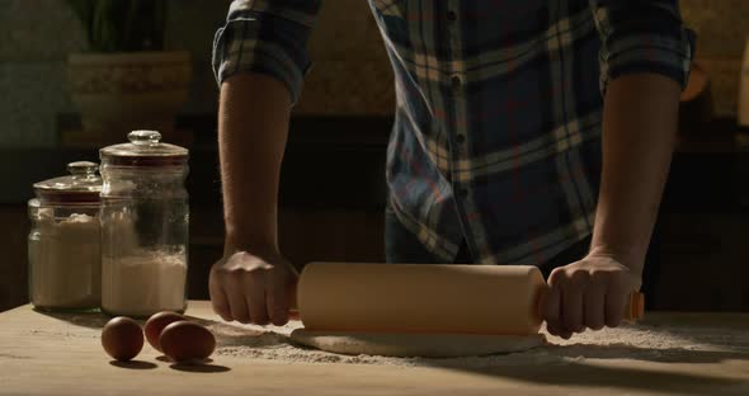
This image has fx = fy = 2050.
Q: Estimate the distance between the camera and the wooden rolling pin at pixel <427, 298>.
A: 2.1 m
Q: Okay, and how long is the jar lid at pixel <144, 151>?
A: 0.1 m
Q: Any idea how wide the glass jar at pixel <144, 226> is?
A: 0.1 m
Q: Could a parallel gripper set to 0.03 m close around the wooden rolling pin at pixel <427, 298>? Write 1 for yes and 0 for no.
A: 0
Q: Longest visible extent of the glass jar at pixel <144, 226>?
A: 0.2 m
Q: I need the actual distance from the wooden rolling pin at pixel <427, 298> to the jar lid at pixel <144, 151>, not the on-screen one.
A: 0.4 m
